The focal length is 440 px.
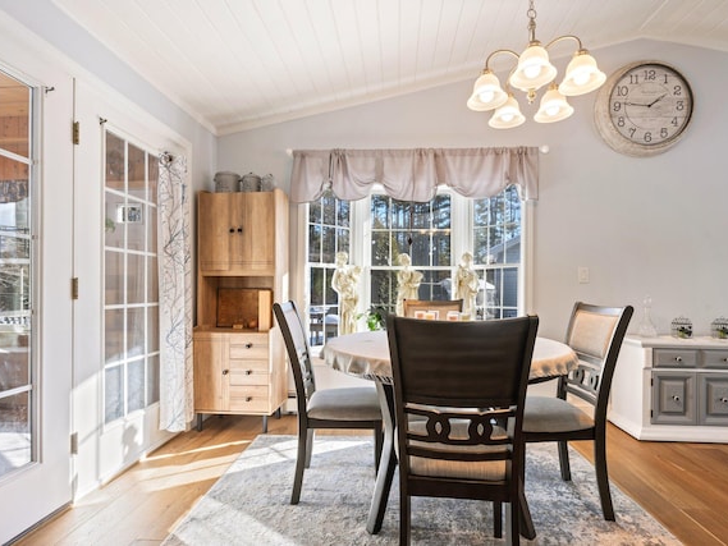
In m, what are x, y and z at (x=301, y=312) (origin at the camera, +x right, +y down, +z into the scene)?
(-0.51, 0.32, 3.65)

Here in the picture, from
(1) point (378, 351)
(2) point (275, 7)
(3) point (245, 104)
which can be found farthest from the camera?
(3) point (245, 104)

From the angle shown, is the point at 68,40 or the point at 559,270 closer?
the point at 68,40

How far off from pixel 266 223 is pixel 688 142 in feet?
10.9

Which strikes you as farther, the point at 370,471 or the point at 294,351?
the point at 370,471

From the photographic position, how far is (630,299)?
136 inches

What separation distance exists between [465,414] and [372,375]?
41cm

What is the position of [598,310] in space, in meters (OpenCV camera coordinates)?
(1.20, 0.19, 2.24)

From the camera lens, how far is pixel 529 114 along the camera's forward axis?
3.54 metres

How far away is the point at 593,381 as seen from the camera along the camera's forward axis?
2212 mm

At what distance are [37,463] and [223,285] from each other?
1815 millimetres

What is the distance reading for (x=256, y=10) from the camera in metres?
2.31

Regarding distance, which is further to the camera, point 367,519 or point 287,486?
point 287,486

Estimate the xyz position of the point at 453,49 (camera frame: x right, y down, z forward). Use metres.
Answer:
(0.64, -1.60, 3.15)

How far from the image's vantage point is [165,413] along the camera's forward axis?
2.87 metres

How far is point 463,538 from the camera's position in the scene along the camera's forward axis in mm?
1822

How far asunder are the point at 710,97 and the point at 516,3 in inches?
76.6

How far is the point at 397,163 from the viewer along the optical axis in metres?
3.51

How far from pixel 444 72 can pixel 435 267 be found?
5.12 ft

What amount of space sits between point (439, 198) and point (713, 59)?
2.36m

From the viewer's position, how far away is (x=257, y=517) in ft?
6.60

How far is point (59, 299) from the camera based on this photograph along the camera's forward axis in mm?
2039

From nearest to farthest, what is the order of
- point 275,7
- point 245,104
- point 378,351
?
point 378,351 < point 275,7 < point 245,104
